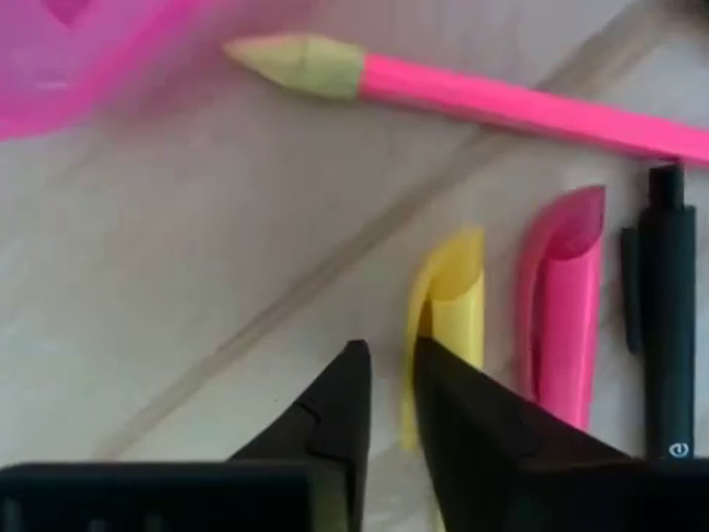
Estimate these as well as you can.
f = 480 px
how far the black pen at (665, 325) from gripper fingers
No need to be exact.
I'd put it at 56 millimetres.
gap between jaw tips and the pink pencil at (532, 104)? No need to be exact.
The fingertips are 60 millimetres from the pink pencil at (532, 104).
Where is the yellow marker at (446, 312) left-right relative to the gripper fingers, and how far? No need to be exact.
Best guess: 10 millimetres right.
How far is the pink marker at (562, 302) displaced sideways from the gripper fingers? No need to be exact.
Maybe 32 millimetres right.
